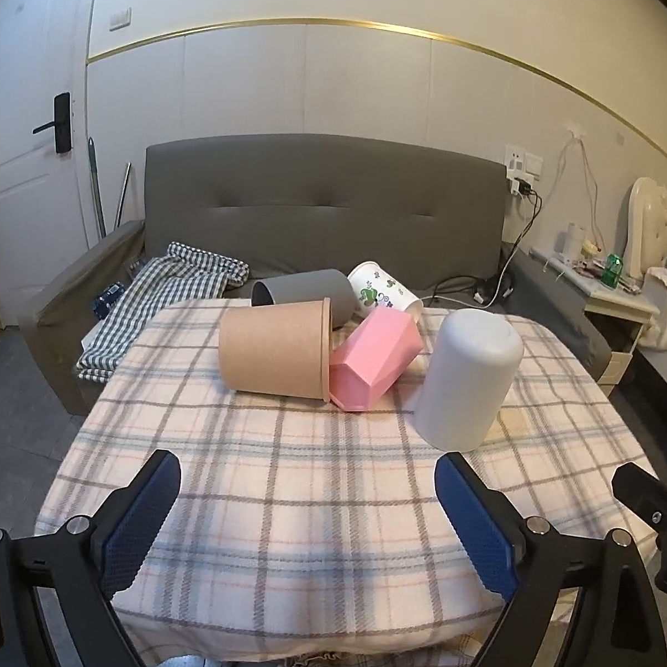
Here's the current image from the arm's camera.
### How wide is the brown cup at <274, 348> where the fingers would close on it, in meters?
Best guess: 0.089 m.

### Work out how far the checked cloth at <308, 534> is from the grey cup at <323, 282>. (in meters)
I get 0.256 m.

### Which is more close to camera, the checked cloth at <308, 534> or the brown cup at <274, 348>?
The checked cloth.

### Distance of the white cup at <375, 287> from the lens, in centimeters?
I'd say 38.0 cm.

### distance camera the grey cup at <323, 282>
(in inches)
About 14.3 in.

